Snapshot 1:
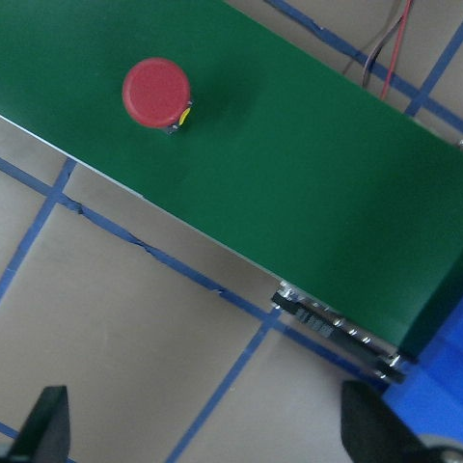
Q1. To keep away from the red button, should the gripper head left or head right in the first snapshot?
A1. Right.

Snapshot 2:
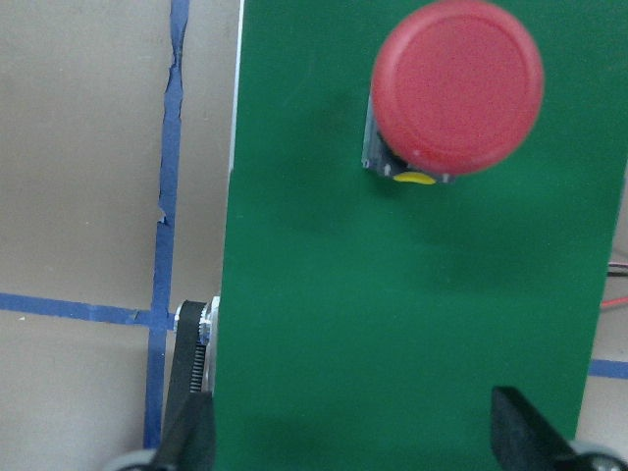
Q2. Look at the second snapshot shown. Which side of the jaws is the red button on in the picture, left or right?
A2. Right.

